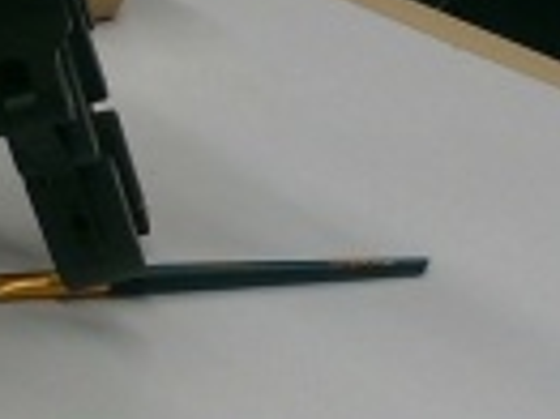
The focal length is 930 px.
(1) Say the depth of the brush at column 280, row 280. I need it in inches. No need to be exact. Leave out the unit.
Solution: 12
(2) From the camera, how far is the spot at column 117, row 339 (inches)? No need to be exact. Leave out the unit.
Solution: 10
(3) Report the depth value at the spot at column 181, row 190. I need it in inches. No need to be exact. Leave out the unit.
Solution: 13
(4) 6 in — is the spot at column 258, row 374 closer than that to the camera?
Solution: no
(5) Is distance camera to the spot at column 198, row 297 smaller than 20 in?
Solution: yes
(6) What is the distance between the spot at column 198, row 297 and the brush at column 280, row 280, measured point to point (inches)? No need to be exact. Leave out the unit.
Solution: 1
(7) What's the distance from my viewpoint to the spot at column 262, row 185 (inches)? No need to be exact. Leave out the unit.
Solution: 14
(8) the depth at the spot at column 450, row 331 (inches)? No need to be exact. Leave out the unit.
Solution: 11
